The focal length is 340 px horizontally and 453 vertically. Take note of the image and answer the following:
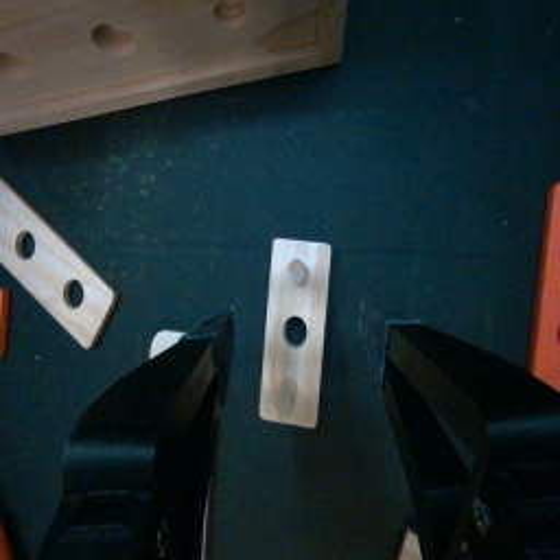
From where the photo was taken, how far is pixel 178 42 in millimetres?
168

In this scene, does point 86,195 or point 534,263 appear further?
point 86,195

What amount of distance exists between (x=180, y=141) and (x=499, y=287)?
0.186 m

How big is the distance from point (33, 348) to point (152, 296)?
0.266 feet

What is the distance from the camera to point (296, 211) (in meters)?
0.191

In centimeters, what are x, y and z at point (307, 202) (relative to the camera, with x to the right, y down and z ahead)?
(1.4, -3.1, 19.0)

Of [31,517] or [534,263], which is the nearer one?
[534,263]

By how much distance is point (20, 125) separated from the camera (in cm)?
20.3

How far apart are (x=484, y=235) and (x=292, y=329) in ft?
0.355

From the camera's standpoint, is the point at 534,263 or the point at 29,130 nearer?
the point at 534,263

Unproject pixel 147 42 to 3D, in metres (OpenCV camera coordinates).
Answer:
(-0.065, -0.086, 0.166)

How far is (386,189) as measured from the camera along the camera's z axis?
0.609ft

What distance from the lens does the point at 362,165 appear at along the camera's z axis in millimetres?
187

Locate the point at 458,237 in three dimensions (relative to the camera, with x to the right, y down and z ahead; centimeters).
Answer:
(9.4, -1.6, 18.1)

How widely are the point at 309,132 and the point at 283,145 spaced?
16mm

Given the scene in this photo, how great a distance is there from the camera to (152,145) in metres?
0.202

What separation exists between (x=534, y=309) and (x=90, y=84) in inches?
9.95

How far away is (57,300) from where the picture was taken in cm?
20.2

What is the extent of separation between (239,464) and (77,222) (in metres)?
0.145

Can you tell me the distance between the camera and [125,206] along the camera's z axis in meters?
0.203

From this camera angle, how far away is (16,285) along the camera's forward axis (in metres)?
0.211
